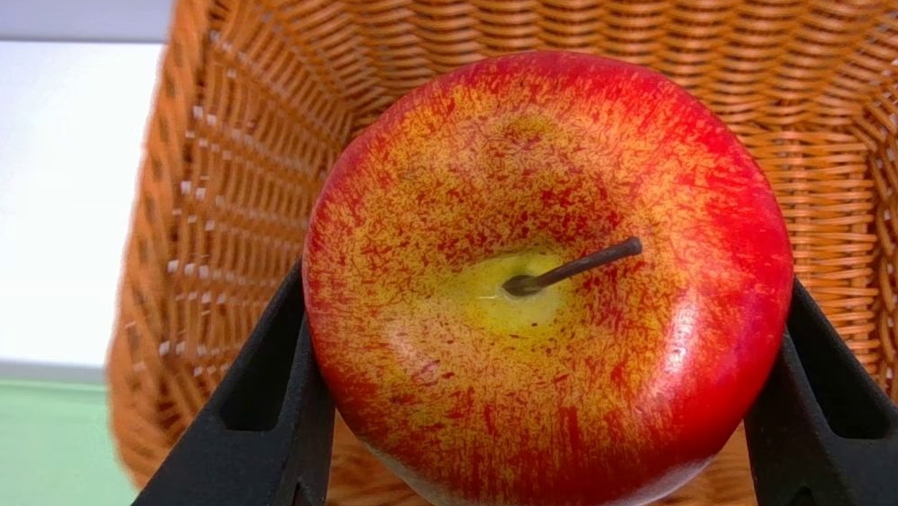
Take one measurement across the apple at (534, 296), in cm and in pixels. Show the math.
Real size: about 6.8 cm
Edge pixels: (376, 455), (714, 116)
Size in the image = sqrt((714 - 376)^2 + (455 - 116)^2) = 479 px
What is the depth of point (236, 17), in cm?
20.0
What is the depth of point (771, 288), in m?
0.078
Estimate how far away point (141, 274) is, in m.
0.171
